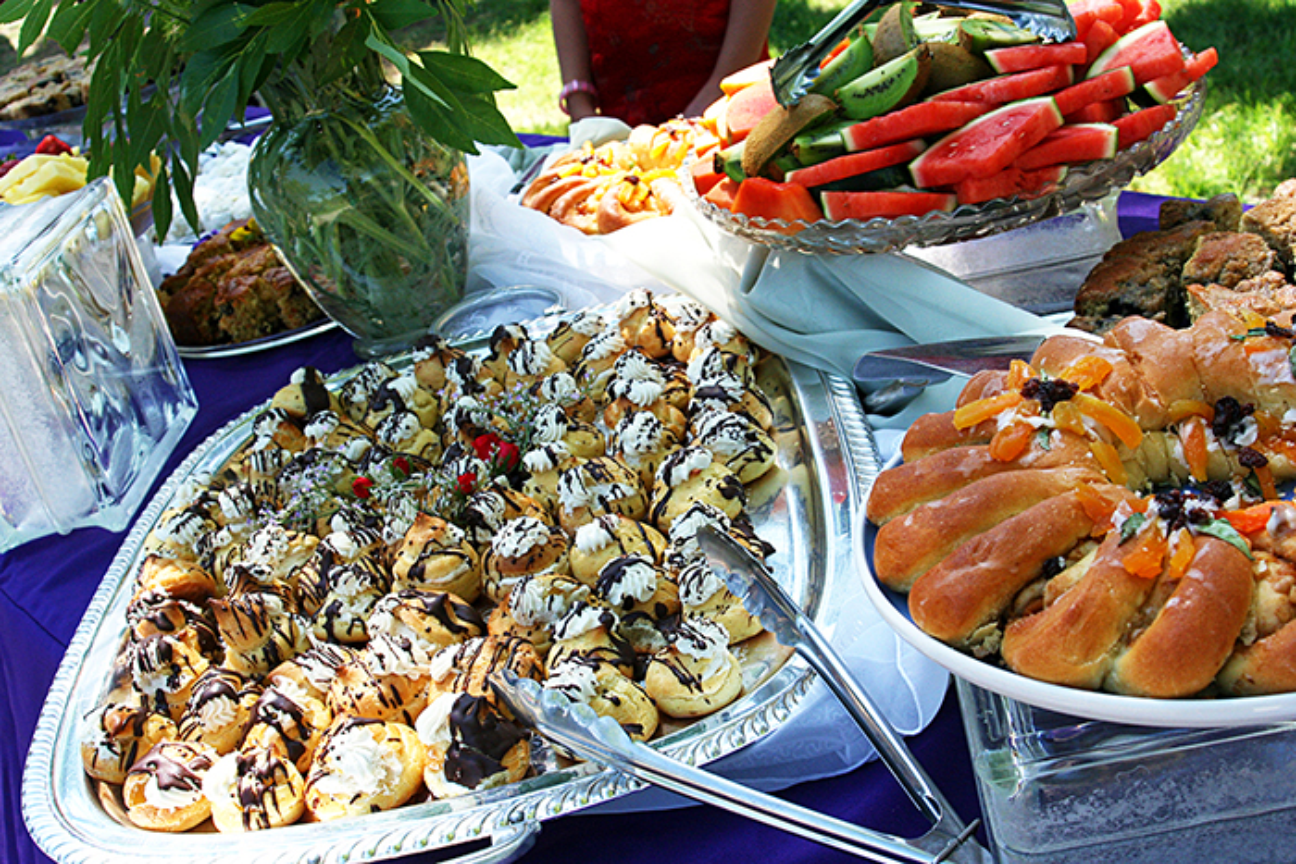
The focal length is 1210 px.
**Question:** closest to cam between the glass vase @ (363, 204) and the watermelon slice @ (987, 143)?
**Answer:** the watermelon slice

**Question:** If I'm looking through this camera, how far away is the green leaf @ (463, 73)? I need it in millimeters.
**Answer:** around 835 mm

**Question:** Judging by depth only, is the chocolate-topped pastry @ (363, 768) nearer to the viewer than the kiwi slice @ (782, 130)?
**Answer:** yes

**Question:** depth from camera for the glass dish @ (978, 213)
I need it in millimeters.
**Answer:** around 767 mm

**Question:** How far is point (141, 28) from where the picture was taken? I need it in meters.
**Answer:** around 0.803 m

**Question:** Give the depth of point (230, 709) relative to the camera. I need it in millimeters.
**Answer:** around 663 mm

